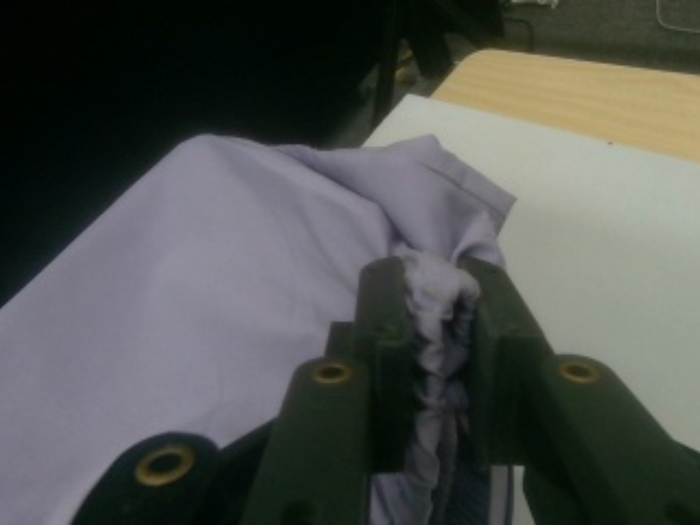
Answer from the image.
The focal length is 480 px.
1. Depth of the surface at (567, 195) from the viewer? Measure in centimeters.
31.3 centimeters.
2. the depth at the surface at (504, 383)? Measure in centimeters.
About 7.5 centimeters.
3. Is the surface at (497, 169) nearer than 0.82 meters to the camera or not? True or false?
True.
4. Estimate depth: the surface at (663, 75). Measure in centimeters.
About 35.6 centimeters.
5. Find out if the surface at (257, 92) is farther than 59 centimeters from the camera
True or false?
True.
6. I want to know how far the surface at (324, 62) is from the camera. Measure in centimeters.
Estimated at 139.4 centimeters.
